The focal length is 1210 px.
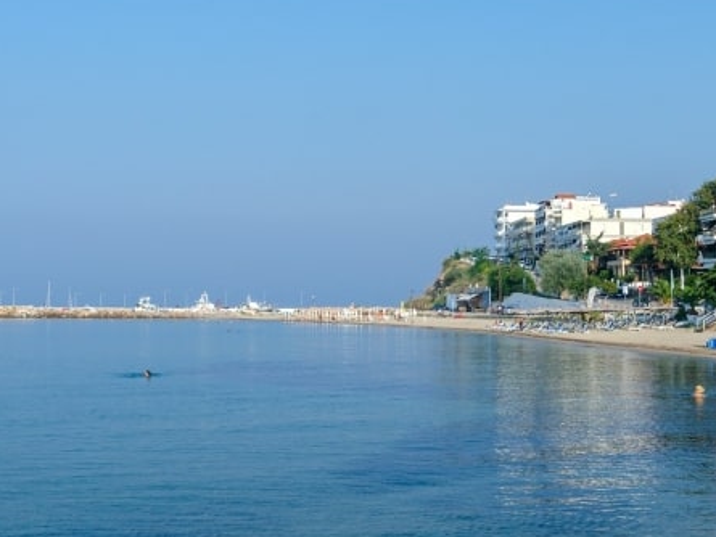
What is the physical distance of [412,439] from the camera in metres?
31.0

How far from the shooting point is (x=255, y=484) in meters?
23.6

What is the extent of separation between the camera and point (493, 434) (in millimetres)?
31709

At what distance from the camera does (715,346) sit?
68562mm

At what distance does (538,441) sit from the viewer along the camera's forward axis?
2999 centimetres

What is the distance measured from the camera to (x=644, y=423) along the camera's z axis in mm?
33249

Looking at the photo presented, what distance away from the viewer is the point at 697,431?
1213 inches

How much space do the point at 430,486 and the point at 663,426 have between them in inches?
450

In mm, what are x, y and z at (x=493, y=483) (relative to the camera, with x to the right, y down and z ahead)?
(2634, 4181, 23194)

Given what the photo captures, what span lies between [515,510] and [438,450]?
8654 mm

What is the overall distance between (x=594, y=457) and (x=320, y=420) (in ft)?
38.9

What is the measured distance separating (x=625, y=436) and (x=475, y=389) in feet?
56.0

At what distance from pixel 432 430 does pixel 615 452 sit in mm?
7209

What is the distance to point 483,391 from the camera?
46341 millimetres

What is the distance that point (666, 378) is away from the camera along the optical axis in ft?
165

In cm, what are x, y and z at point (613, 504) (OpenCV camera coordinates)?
(436, 402, 2018)

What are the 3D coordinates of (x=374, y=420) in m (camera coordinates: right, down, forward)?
(0.51, 4.59, 36.22)

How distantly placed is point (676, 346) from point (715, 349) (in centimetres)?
514
